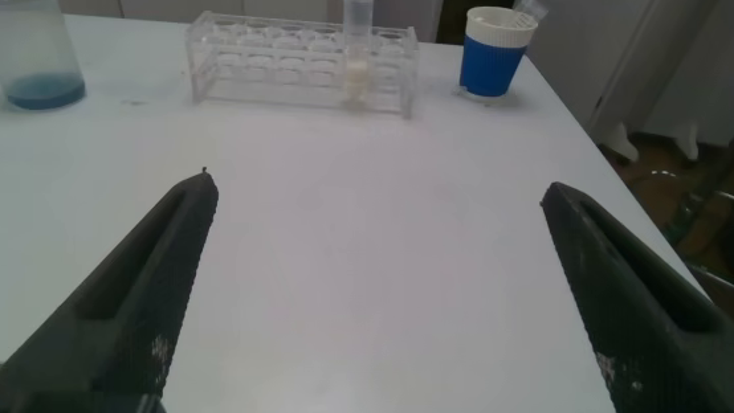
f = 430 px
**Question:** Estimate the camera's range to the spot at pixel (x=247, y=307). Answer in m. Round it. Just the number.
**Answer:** 0.27

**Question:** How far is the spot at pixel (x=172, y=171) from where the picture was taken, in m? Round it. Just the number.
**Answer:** 0.37

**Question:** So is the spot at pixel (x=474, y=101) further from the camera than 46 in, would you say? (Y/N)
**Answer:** N.

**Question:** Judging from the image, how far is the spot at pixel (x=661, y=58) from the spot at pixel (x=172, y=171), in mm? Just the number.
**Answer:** 1813

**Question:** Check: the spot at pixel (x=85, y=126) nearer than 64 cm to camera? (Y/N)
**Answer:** Y.

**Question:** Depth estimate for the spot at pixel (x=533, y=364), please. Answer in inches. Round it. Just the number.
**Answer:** 10

